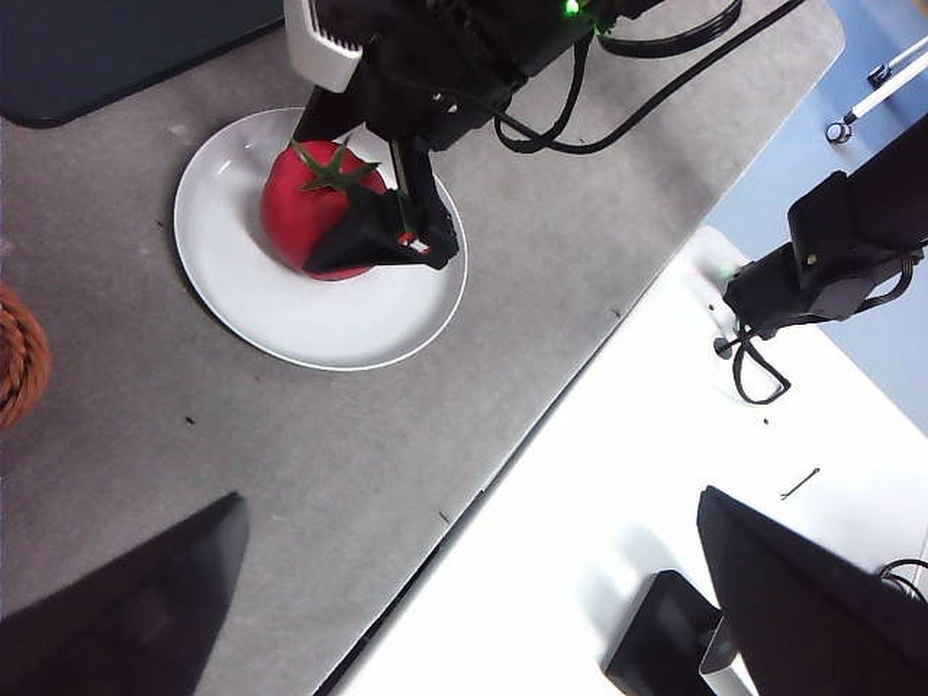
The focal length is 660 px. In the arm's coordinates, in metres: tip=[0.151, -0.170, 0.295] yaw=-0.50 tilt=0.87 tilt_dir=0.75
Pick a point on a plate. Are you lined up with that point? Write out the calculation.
Plate: at (371, 319)
Spot straight below the gripper: (296, 613)
Gap right in the picture ≈ 0.026 m
Gap up in the picture ≈ 0.178 m
Picture right, in the arm's axes = (cos(yaw), sin(yaw)) = (cos(-0.50), sin(-0.50)) = (0.878, -0.479)
Picture up, in the arm's axes = (-sin(yaw), cos(yaw)) = (0.479, 0.878)
Move = gap right * picture right + gap up * picture up = 0.026 * (0.878, -0.479) + 0.178 * (0.479, 0.878) = (0.108, 0.144) m
Target = tip + move = (0.151, -0.170) + (0.108, 0.144) = (0.259, -0.026) m
Length of the move = sqrt(0.108^2 + 0.144^2) = 0.180 m
Lined up (within 0.02 m)? 0.180 >= 0.02, so no
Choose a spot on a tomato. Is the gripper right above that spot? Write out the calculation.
Tomato: at (305, 199)
Spot straight below the gripper: (296, 613)
Gap right in the picture ≈ -0.029 m
Gap up in the picture ≈ 0.213 m
Picture right, in the arm's axes = (cos(yaw), sin(yaw)) = (cos(-0.50), sin(-0.50)) = (0.878, -0.479)
Picture up, in the arm's axes = (-sin(yaw), cos(yaw)) = (0.479, 0.878)
Move = gap right * picture right + gap up * picture up = -0.029 * (0.878, -0.479) + 0.213 * (0.479, 0.878) = (0.077, 0.201) m
Target = tip + move = (0.151, -0.170) + (0.077, 0.201) = (0.228, 0.031) m
Length of the move = sqrt(0.077^2 + 0.201^2) = 0.215 m
Lined up (within 0.02 m)? 0.215 >= 0.02, so no
